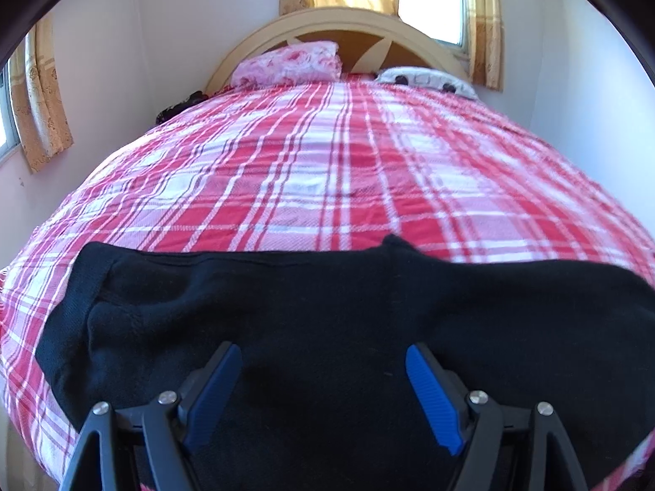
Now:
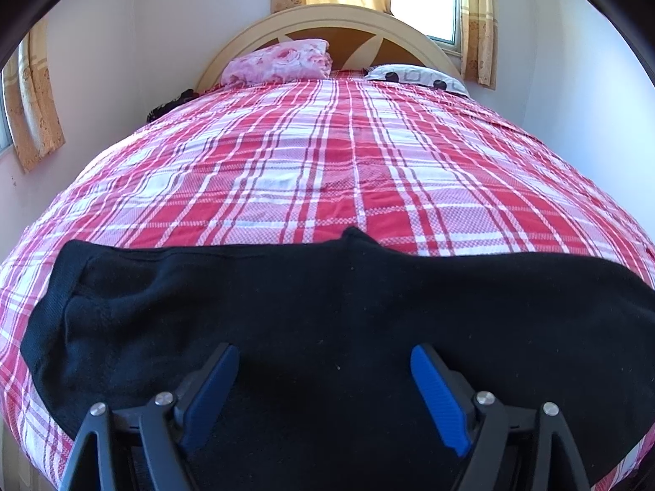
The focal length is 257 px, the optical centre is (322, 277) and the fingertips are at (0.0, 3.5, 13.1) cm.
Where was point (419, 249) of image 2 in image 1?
[453, 255]
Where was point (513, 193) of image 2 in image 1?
[531, 201]
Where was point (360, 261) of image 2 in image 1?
[406, 269]
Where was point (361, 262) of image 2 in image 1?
[407, 270]
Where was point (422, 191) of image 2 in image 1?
[450, 198]
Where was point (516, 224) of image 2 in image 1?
[539, 232]
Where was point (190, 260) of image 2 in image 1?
[229, 266]
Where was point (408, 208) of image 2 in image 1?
[438, 216]
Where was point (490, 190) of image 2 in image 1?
[513, 198]
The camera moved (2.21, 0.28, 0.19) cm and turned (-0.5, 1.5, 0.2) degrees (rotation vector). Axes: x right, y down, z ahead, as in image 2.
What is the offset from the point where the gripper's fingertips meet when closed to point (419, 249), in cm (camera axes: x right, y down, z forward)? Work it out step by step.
In image 1: (453, 255)
Lens distortion: too large to triangulate
Depth by eye ≈ 15.7 cm
Right of the camera ≈ 6.3 cm
Down from the camera ≈ -1.8 cm
From the fingertips = (right, down, depth) − fingertips = (6.3, -1.8, 15.7) − (0.0, 3.5, 13.1) = (6.3, -5.3, 2.6) cm
If I closed now, would that point be between the fingertips? no
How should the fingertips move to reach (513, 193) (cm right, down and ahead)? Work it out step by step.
In image 1: (531, 201)
Lens distortion: too large to triangulate
Depth by eye ≈ 19.4 cm
Right of the camera ≈ 19.1 cm
Down from the camera ≈ -8.4 cm
From the fingertips = (right, down, depth) − fingertips = (19.1, -8.4, 19.4) − (0.0, 3.5, 13.1) = (19.1, -11.9, 6.3) cm
If I closed now, would that point be between the fingertips? no
